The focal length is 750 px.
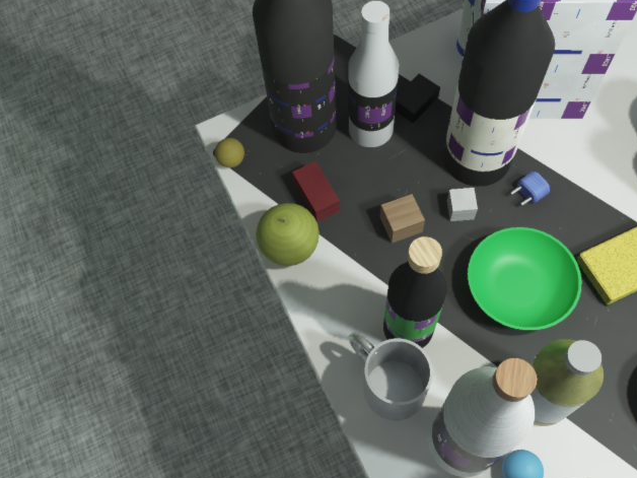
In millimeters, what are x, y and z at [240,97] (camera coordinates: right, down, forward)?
(-189, -343, 1808)

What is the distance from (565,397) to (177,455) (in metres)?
0.936

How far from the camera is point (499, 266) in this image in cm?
92.8

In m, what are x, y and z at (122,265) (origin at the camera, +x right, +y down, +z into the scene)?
(-0.437, 0.059, 1.639)

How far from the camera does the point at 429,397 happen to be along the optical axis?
2.855 ft

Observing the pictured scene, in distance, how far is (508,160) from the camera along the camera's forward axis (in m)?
0.941

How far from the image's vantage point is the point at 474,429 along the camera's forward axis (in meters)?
0.653

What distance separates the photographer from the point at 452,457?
755 mm

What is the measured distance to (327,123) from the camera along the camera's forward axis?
971 millimetres

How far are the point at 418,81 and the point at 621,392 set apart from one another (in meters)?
0.465

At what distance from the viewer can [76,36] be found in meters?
1.911

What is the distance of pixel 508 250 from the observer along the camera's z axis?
929 millimetres

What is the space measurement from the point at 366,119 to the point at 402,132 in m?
0.086

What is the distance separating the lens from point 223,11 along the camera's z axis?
6.301 ft

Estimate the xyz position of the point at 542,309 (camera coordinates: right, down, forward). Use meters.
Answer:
(0.265, 0.083, 0.902)

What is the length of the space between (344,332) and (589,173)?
0.380 m

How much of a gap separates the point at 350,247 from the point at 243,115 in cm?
25.0
